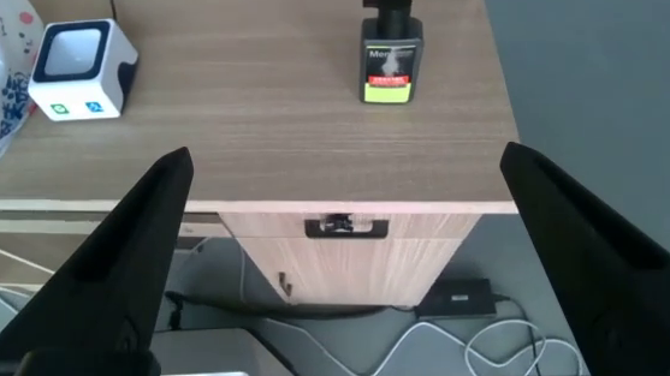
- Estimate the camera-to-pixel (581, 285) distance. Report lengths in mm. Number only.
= 90
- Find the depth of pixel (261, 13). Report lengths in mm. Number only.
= 560
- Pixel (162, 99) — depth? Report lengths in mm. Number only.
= 487
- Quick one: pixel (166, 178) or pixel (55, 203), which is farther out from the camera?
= pixel (55, 203)
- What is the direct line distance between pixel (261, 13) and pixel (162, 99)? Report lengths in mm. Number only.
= 195
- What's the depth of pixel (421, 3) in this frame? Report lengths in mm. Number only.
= 556
